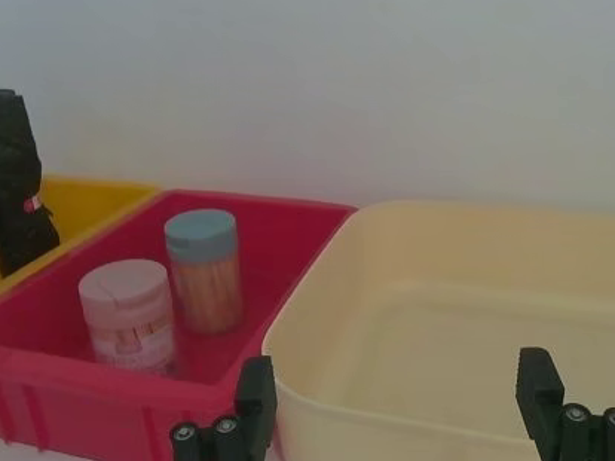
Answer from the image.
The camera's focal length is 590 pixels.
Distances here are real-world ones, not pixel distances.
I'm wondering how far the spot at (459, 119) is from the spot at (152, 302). approx. 28.5 cm
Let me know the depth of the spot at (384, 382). approx. 38.3 cm
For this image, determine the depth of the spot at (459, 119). approx. 47.8 cm
